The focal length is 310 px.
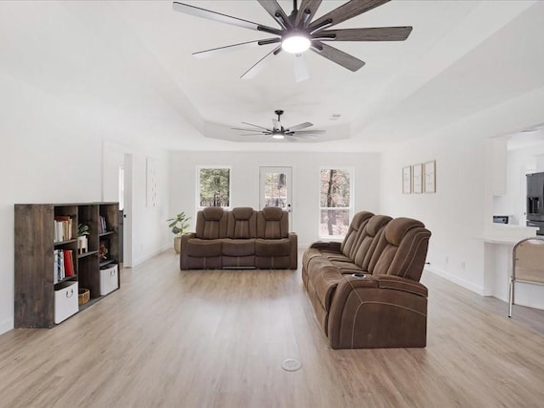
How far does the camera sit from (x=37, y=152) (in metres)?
3.38

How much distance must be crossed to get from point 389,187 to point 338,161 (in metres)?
1.44

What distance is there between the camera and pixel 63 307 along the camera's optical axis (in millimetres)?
3173

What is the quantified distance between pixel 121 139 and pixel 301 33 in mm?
4187

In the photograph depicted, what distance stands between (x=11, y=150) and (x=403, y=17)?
12.4 feet

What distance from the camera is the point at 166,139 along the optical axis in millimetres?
6150

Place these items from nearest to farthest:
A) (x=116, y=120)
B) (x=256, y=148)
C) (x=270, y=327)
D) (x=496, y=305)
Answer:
(x=270, y=327) → (x=496, y=305) → (x=116, y=120) → (x=256, y=148)

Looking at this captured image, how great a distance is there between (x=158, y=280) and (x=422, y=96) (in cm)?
437

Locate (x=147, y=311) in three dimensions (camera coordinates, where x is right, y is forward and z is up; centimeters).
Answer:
(-138, 347, -120)

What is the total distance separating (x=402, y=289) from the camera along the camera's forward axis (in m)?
2.64

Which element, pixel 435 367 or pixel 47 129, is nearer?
pixel 435 367

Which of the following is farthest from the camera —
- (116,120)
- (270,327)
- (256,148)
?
(256,148)

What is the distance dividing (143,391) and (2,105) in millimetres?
2860

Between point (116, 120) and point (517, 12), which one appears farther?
point (116, 120)

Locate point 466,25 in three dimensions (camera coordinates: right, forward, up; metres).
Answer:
(1.58, 2.51, 1.45)

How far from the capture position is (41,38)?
2.28m

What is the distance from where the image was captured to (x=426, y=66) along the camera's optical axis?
10.4 feet

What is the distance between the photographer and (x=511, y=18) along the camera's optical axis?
206cm

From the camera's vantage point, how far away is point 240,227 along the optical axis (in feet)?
19.1

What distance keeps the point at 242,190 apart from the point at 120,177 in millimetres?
2846

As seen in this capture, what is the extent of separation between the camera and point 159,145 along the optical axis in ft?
22.5

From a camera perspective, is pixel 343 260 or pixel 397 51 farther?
pixel 343 260

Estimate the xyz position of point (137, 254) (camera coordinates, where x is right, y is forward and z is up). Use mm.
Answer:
(-2519, 5825, -947)
